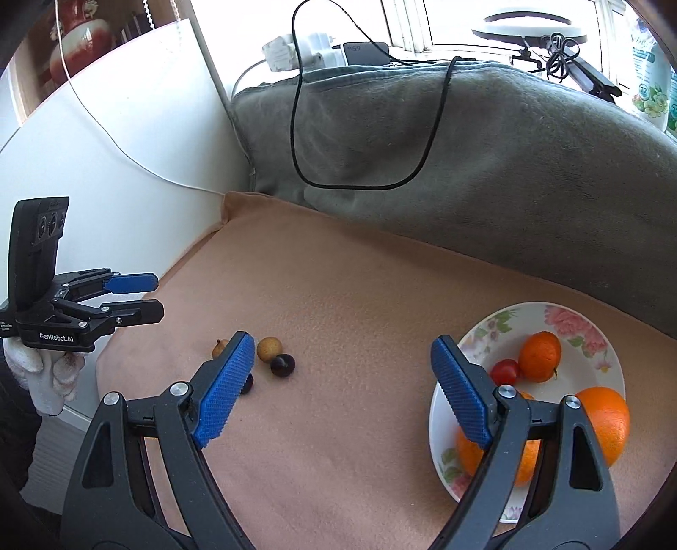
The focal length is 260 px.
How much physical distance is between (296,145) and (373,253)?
16.0 centimetres

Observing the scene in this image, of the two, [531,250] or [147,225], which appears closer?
[531,250]

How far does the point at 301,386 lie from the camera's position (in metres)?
0.22

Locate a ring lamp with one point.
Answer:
[528,23]

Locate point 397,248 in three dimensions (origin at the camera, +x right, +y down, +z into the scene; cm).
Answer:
(6.5, -2.2, 29.2)

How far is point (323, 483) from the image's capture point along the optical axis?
0.494 ft

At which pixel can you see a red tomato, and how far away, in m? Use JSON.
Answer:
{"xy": [505, 371], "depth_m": 0.156}

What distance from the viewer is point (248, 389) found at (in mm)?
219

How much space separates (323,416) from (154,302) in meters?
0.16

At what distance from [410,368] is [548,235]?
0.526 ft

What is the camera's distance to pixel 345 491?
143mm

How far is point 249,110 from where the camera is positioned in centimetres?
31.5

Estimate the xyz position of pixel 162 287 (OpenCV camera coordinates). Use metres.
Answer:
(-0.298, 0.034, 0.363)

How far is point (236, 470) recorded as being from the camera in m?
0.16

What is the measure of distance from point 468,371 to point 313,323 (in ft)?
0.64

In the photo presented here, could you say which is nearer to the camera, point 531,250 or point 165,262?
point 531,250

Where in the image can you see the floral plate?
(593, 334)

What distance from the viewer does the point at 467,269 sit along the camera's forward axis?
24.2cm

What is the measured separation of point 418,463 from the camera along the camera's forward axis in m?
0.15

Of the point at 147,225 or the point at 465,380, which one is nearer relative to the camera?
the point at 465,380
